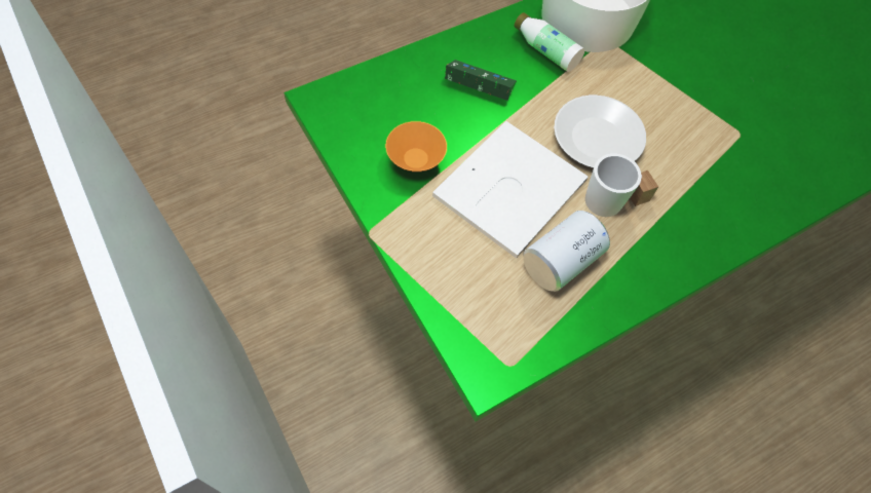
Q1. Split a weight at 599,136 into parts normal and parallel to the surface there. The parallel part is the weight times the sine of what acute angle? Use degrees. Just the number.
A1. 0

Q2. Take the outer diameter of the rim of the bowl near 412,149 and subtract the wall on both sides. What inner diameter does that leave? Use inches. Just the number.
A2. 3.7

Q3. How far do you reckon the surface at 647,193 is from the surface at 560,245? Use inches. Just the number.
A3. 7.9

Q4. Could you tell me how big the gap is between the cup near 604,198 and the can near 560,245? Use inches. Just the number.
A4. 1.6

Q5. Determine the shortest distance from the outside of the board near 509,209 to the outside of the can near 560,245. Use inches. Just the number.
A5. 0.6

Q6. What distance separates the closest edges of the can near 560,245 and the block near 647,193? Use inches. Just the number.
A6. 4.2

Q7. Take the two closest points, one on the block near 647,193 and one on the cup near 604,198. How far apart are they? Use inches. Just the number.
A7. 0.4

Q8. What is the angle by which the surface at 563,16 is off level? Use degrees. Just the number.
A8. 86

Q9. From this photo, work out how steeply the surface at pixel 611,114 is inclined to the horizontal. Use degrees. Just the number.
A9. 30

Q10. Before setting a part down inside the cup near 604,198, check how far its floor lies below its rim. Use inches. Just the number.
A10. 2.9

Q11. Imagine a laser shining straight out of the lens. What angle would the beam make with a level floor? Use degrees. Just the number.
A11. 62

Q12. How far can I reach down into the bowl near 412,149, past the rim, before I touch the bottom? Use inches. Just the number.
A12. 1.3

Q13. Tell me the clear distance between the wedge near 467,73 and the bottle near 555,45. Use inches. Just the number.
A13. 2.8

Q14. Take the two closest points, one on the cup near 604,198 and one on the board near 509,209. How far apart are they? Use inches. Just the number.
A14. 0.5

